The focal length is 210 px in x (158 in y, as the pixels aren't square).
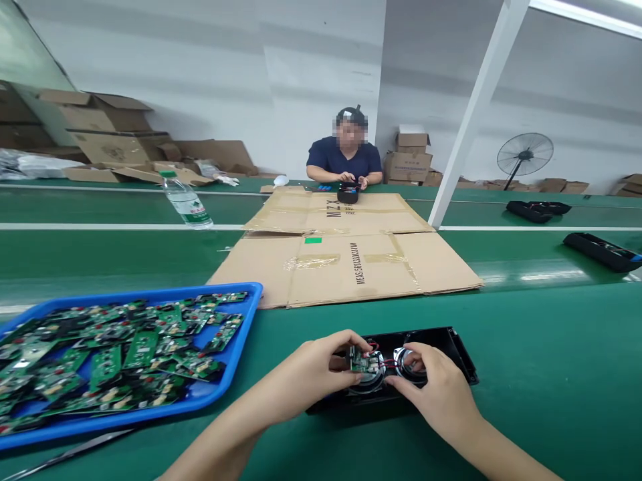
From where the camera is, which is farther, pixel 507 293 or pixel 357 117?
pixel 357 117

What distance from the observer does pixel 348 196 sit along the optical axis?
0.976 metres

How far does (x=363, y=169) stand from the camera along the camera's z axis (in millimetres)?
1422

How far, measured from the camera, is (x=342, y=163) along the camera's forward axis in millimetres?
1417

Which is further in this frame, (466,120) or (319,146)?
(319,146)

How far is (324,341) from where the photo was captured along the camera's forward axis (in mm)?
238

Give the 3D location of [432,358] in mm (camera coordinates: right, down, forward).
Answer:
(130, 188, 225)

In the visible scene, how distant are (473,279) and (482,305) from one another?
0.095 m

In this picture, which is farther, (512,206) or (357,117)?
(357,117)

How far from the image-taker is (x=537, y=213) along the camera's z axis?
78.3cm

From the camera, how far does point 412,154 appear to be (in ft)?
8.733

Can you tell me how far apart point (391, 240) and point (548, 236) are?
77.1cm

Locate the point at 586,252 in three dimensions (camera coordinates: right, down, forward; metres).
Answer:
(1.029, 0.066, 0.547)

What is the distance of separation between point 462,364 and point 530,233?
0.879 m

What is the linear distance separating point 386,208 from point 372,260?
0.467 meters

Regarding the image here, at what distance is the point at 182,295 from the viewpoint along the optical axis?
1.795 feet

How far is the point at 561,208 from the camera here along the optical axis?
2.739 ft

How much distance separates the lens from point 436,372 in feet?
0.693

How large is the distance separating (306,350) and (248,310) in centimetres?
26.2

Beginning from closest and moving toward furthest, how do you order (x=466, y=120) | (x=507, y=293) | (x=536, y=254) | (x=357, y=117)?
(x=507, y=293), (x=466, y=120), (x=536, y=254), (x=357, y=117)

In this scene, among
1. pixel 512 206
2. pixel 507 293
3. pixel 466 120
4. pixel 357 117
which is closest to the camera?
pixel 507 293

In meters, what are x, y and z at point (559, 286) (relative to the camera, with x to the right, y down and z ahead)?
(0.689, 0.183, 0.436)

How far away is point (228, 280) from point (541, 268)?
90.4cm
